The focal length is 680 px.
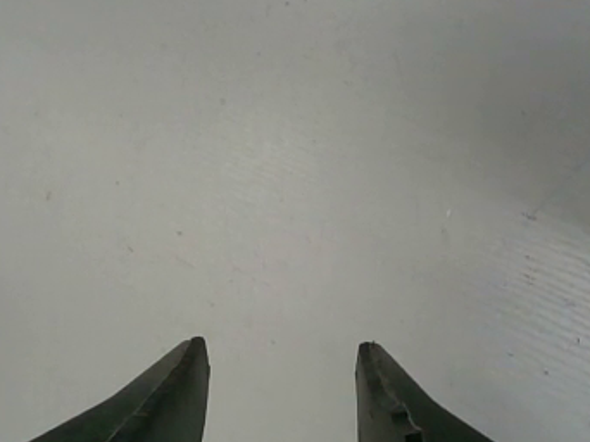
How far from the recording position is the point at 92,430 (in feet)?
0.306

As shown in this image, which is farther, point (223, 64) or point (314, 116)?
point (223, 64)

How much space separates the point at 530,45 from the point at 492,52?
0.013 m

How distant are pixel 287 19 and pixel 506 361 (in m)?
0.160

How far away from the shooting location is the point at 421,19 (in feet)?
0.813

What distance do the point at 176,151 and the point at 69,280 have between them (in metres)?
0.118

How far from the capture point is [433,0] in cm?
24.4

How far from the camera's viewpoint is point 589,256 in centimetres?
22.7

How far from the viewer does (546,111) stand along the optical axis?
0.748ft

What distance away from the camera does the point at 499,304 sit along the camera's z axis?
0.811 ft

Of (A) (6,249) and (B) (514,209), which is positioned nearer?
(B) (514,209)

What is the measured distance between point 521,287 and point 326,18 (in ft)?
0.416

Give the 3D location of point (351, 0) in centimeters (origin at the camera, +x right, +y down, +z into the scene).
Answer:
(2.1, -8.2, 26.2)

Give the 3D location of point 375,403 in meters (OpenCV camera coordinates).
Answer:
(0.014, 0.032, 0.115)

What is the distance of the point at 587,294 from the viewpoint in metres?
0.229

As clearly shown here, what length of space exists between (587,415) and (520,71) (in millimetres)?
123

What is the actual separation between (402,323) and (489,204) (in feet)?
0.200

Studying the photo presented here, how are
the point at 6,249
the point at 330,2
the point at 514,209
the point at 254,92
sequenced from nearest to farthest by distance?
the point at 514,209 → the point at 330,2 → the point at 254,92 → the point at 6,249

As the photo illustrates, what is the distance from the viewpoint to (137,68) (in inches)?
13.00

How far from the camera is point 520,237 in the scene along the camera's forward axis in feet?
0.785

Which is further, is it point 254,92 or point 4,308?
point 4,308

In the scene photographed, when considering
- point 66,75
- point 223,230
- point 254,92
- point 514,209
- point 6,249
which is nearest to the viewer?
point 514,209

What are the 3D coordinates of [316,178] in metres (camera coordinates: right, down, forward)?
(0.009, -0.017, 0.284)
